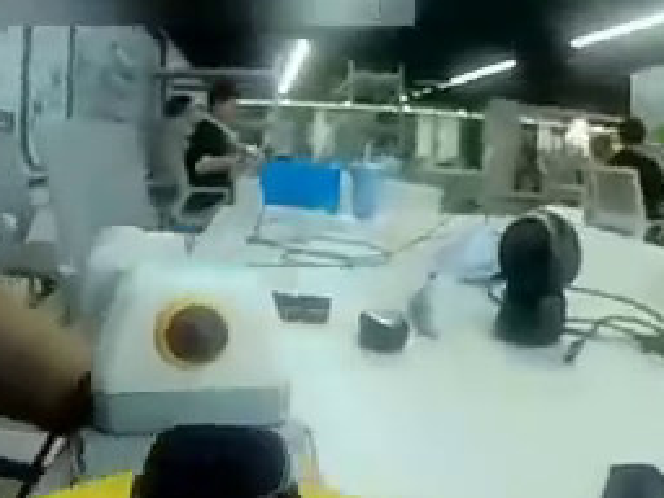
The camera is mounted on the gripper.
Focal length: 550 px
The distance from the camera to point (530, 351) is 547 millimetres.
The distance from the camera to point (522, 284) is 570 millimetres.
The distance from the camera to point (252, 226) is 1227 millimetres.
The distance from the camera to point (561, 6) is 4295 millimetres.
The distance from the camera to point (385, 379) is 470 millimetres.
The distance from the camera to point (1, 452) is 413 millimetres.
